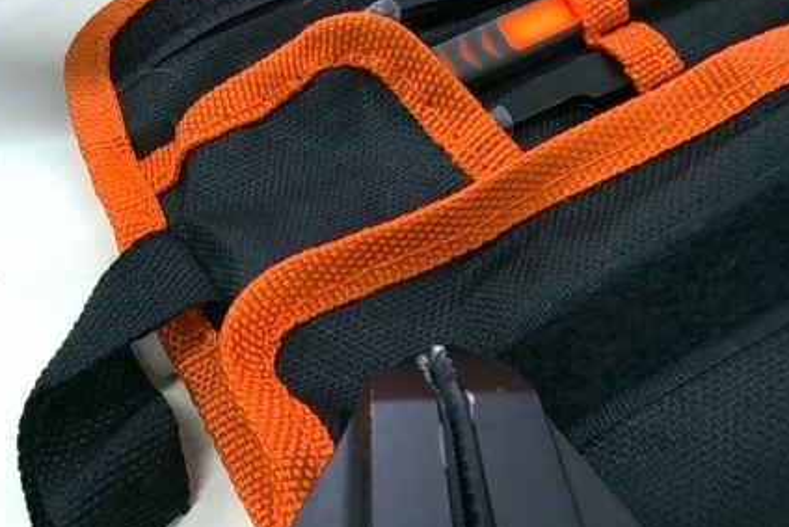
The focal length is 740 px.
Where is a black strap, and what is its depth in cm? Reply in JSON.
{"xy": [105, 477], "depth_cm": 9.8}
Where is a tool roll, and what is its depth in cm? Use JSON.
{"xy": [708, 250], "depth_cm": 10.4}
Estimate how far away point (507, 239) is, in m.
0.11
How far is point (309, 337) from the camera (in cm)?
10.8
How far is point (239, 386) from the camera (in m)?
0.10
